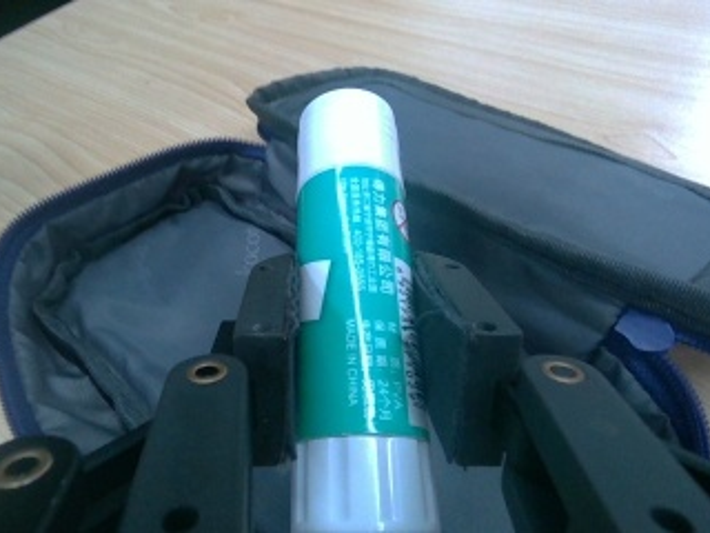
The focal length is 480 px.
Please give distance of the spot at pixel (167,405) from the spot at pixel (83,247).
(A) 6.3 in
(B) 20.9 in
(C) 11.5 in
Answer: A
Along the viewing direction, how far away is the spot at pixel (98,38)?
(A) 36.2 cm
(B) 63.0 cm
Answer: A
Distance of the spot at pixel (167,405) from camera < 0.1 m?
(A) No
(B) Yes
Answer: B
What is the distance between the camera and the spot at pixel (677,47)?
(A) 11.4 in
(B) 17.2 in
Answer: A
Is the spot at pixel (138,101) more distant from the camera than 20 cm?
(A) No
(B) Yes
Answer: B
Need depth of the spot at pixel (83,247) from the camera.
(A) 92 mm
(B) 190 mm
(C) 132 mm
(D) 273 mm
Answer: B
